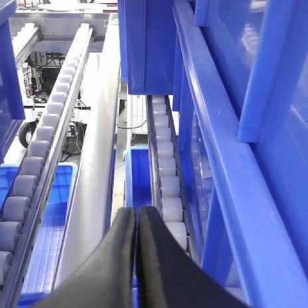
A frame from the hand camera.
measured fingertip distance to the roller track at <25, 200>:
0.275 meters.
